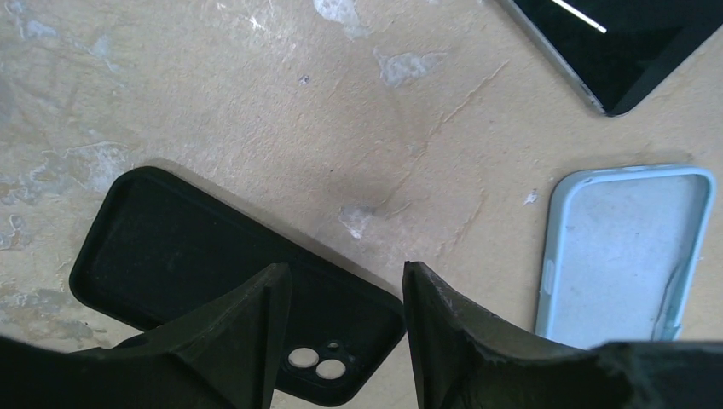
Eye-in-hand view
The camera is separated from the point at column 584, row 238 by 7 inches.
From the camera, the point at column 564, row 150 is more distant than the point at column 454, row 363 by 4 inches.
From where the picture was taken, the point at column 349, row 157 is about 6 inches away.
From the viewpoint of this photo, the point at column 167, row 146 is 6 inches away.
